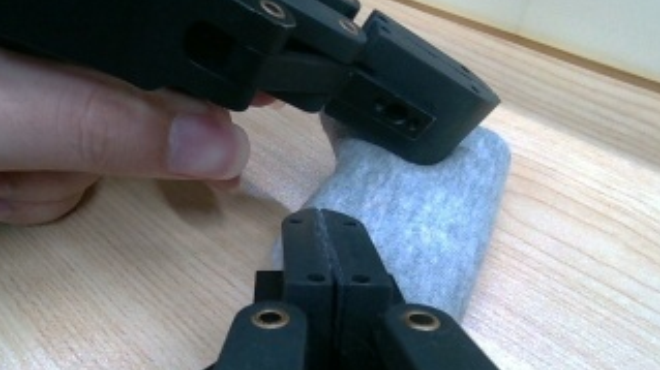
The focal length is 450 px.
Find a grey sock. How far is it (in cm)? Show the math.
Pixel: (425, 207)
Endpoints: (323, 183), (490, 229)
Span in pixels = sqrt((490 - 323)**2 + (229 - 183)**2) = 173 px
Real span ~ 4.5 cm
Distance from the camera = focal length * real span / span in pixels = 450 * 4.5 / 173 = 11.7 cm
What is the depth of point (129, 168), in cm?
9.7
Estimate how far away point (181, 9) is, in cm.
7.3
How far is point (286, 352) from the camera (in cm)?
6.2
